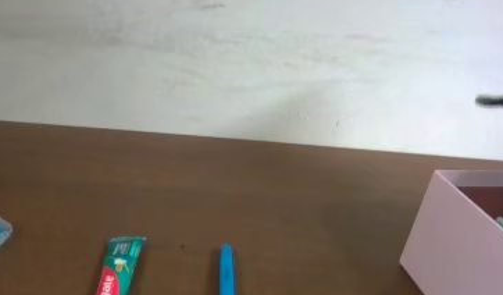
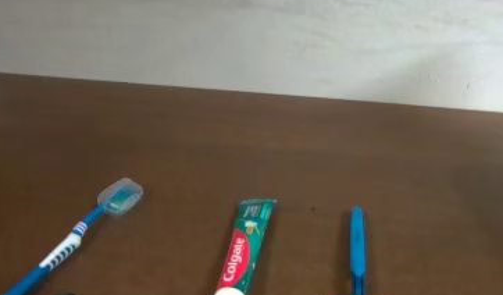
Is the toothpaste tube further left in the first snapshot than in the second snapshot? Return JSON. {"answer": "yes"}
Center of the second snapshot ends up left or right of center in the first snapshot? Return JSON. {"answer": "left"}
